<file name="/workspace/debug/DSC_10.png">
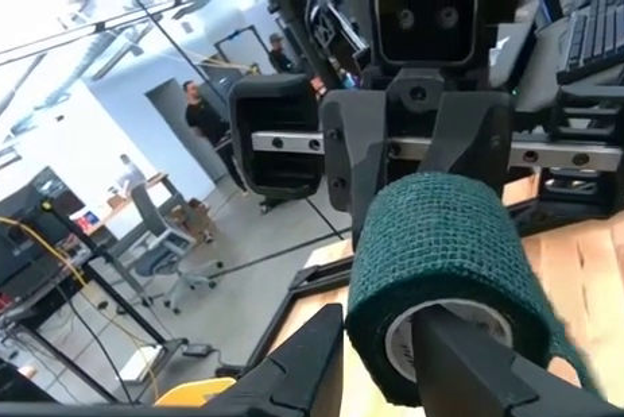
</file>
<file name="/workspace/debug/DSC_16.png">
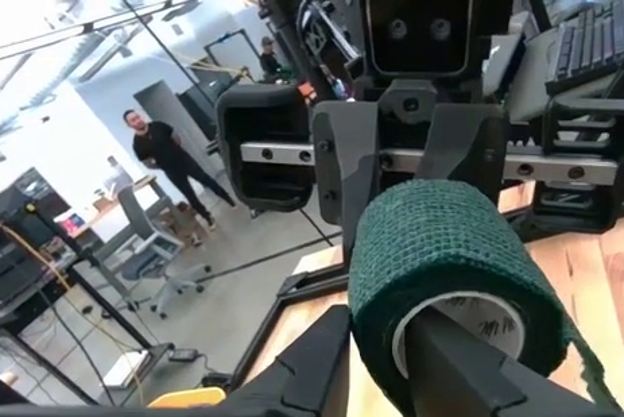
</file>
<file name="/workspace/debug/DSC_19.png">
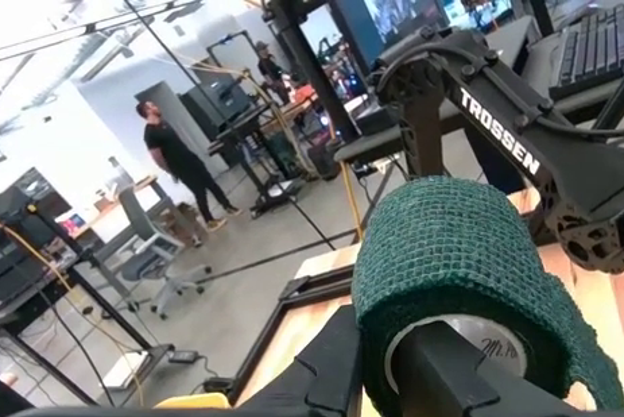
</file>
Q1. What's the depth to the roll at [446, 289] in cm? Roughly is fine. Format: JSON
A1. {"result_cm": 9}

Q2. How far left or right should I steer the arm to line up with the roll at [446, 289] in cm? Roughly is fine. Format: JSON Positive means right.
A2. {"right_cm": 1}

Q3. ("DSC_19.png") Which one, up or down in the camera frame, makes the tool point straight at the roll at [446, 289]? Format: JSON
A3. {"result": "up"}

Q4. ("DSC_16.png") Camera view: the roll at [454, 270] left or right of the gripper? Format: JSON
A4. {"result": "right"}

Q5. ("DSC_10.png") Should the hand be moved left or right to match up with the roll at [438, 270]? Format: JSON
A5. {"result": "right"}

